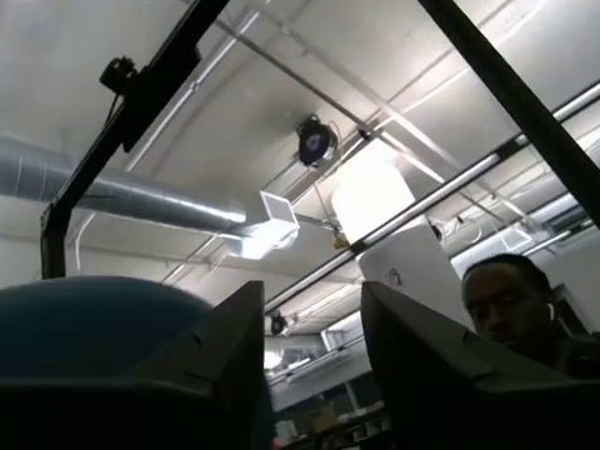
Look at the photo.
What depth would a depth sensor at the camera report for pixel (365, 124)?
approx. 9.7 feet

Along the viewing direction, how far away is pixel (260, 183)?
approx. 10.5 feet

Tell me the distance between the camera and pixel (373, 193).
approx. 10.6 feet

What's the distance to pixel (363, 59) from the camera position?
approx. 8.2 feet

Compute the depth of pixel (238, 134) in camera coordinates.
approx. 8.9 feet

Of the two, pixel (506, 358) and pixel (85, 126), which is closest to the camera?
pixel (506, 358)

